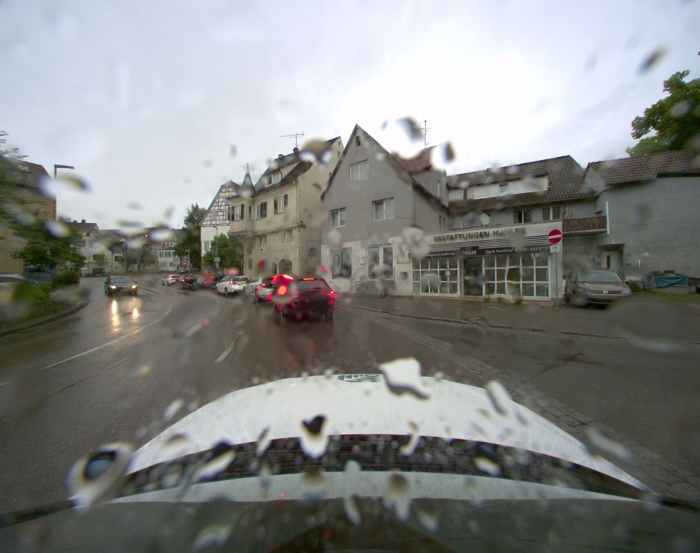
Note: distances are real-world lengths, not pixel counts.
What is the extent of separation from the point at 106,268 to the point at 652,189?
3714 inches

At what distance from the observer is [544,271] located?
39.9ft

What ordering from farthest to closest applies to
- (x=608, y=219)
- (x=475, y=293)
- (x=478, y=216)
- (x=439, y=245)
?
(x=478, y=216), (x=608, y=219), (x=475, y=293), (x=439, y=245)

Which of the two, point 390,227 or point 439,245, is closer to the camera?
point 439,245

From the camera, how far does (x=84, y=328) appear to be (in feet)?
27.1

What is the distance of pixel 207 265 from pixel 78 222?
3294 centimetres

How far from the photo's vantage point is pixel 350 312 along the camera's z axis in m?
10.2

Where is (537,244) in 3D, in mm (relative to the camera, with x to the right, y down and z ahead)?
(8023, -1321, 11528)

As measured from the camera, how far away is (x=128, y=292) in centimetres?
2103

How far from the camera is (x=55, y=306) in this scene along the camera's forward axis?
11583mm

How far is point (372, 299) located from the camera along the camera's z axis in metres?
15.3

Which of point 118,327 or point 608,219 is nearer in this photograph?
point 118,327

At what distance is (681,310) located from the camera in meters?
10.1

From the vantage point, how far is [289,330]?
26.2 feet

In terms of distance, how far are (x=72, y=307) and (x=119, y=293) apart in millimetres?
9239

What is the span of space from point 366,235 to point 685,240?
65.0 feet

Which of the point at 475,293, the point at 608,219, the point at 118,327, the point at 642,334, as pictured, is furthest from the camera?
the point at 608,219

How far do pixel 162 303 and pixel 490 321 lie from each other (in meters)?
16.7

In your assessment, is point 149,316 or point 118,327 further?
point 149,316

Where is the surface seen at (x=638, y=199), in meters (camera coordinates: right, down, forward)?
(18.75, -4.90, 17.33)

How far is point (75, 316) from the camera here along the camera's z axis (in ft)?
36.7

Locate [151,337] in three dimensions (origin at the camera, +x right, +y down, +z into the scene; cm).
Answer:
(-535, 161, 689)

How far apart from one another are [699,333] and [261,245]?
90.5 feet
